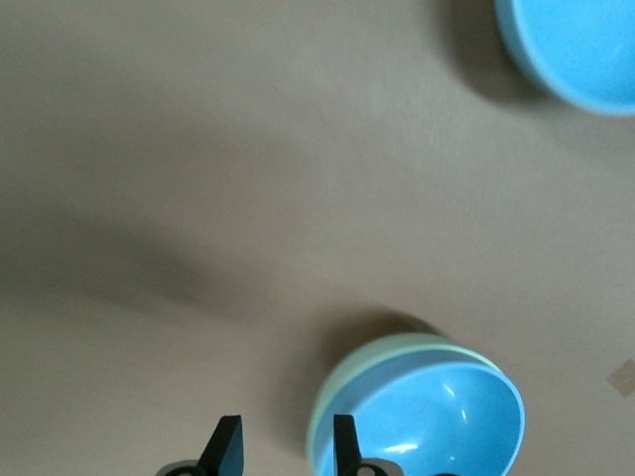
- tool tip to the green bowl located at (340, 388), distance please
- 9.1 cm
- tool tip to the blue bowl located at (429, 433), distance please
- 18.2 cm
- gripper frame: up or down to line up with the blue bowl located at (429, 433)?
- down
